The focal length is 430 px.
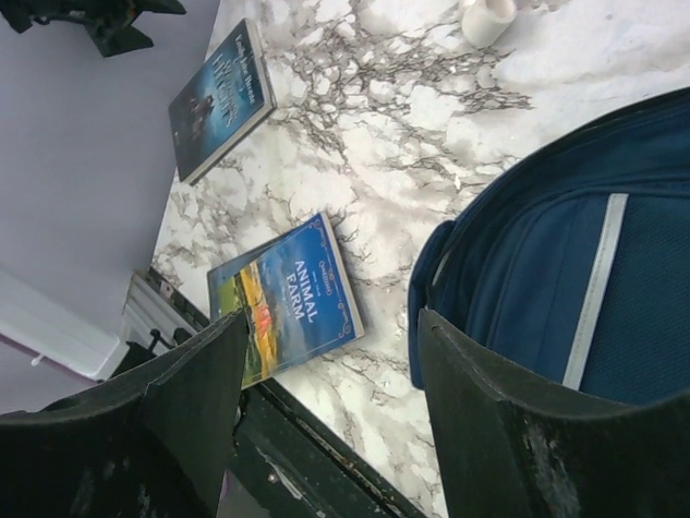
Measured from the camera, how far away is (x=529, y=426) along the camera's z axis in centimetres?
5.4

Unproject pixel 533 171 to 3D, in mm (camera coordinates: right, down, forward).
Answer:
(136, -63, 305)

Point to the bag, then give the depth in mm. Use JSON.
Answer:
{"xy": [541, 260], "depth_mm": 281}

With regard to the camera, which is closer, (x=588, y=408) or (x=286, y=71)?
(x=588, y=408)

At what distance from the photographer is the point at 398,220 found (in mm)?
439

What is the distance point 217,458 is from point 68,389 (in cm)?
86.0

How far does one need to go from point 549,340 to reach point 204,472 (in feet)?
0.793

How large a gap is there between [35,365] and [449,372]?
87.0cm

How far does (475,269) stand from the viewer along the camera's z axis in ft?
1.094

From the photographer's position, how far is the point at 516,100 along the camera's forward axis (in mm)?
370

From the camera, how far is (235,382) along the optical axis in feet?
0.427

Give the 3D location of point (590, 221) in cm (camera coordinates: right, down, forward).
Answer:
(15.5, -2.3, 26.6)

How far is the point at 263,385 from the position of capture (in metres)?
0.558

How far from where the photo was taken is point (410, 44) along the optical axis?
1.456ft

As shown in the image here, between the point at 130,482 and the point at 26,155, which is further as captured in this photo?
the point at 26,155

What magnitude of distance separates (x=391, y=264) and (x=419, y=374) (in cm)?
12.3

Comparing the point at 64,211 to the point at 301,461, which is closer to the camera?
the point at 301,461

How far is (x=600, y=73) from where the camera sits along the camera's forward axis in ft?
1.081
